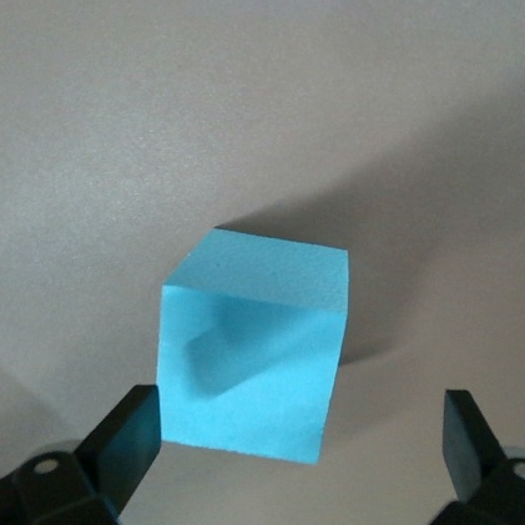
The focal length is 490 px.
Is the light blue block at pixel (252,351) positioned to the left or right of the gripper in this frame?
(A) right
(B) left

(B) left

